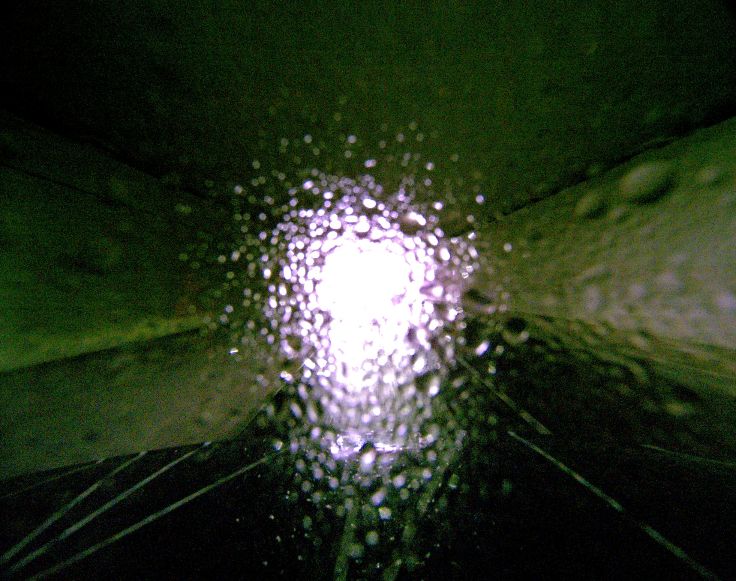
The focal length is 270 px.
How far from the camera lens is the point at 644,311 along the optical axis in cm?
745

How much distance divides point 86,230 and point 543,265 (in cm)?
1519

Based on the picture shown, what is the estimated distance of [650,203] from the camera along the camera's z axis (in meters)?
7.31

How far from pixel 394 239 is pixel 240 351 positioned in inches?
847

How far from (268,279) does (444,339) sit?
11994 millimetres

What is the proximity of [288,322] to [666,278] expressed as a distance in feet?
42.8

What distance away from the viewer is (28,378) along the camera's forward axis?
499 centimetres

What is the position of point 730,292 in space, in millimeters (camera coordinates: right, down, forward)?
(7642, 48, 5649)

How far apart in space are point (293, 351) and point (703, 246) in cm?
996

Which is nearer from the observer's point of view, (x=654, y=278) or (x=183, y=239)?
(x=654, y=278)

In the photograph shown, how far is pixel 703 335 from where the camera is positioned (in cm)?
611

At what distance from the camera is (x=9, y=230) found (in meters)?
4.95

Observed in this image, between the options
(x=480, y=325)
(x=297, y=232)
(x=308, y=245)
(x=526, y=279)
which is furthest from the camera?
(x=308, y=245)

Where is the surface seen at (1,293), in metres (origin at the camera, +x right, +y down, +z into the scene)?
(-6.38, 0.06, 4.86)

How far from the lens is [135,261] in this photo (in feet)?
24.6

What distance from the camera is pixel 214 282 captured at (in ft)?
36.7

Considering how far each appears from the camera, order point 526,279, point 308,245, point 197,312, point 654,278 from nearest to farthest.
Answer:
point 654,278, point 197,312, point 526,279, point 308,245

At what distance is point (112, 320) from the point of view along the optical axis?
6.83 metres

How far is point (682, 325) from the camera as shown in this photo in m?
6.53

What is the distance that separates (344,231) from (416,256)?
25.9m

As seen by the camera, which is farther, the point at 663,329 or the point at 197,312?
the point at 197,312

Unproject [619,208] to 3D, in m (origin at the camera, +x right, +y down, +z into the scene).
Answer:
(7.65, -2.50, 8.22)

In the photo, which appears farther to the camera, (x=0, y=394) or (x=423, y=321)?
(x=423, y=321)
